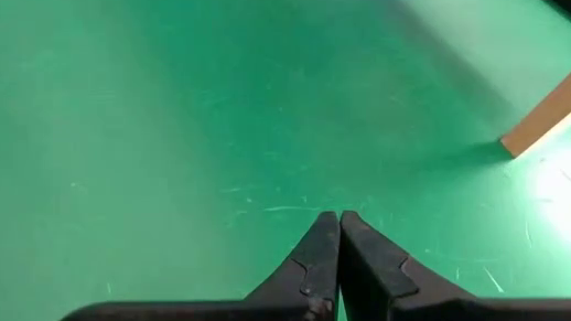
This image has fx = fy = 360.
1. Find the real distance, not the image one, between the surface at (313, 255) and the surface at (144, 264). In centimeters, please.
about 16.7 centimeters
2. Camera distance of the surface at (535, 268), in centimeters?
about 23.5 centimeters
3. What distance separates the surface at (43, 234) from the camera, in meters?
about 0.214 meters
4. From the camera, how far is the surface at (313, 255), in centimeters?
about 7.4 centimeters
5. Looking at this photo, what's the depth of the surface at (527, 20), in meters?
about 0.402 meters
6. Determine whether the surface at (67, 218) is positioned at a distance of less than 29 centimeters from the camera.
yes
